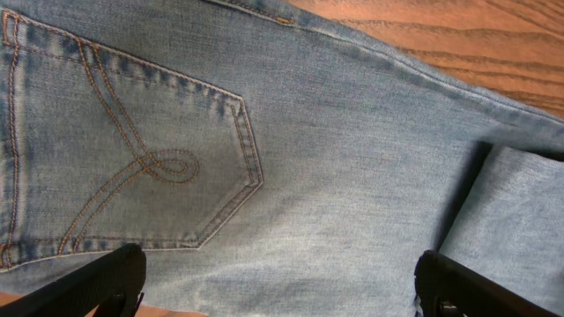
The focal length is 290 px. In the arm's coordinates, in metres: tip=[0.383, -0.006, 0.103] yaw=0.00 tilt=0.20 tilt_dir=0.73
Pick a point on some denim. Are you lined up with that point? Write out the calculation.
Denim: pixel (232, 136)
Going straight down, the gripper lands at: (258, 156)
Offset right in the picture ≈ -0.017 m
Offset up in the picture ≈ 0.014 m
Picture right, in the arm's axes = (cos(yaw), sin(yaw)) = (cos(0.00), sin(0.00)) = (1.000, 0.000)
Picture up, in the arm's axes = (-sin(yaw), cos(yaw)) = (0.000, 1.000)
Move = offset right × picture right + offset up × picture up = -0.017 × (1.000, 0.000) + 0.014 × (0.000, 1.000) = (-0.017, 0.014) m
New position = tip + move = (0.383, -0.006) + (-0.017, 0.014) = (0.366, 0.008) m
Distance to move = √((-0.017)² + 0.014²) = 0.022 m
Lined up (within 0.02 m)? 0.022 ≥ 0.02, so no
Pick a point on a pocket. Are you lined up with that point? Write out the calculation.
Pocket: pixel (132, 165)
Going straight down, the gripper lands at: (258, 156)
Offset right in the picture ≈ -0.084 m
Offset up in the picture ≈ -0.004 m
Picture right, in the arm's axes = (cos(yaw), sin(yaw)) = (cos(0.00), sin(0.00)) = (1.000, 0.000)
Picture up, in the arm's axes = (-sin(yaw), cos(yaw)) = (0.000, 1.000)
Move = offset right × picture right + offset up × picture up = -0.084 × (1.000, 0.000) + (-0.004) × (0.000, 1.000) = (-0.084, -0.004) m
New position = tip + move = (0.383, -0.006) + (-0.084, -0.004) = (0.299, -0.010) m
Distance to move = √((-0.084)² + (-0.004)²) = 0.084 m
Lined up (within 0.02 m)? 0.084 ≥ 0.02, so no
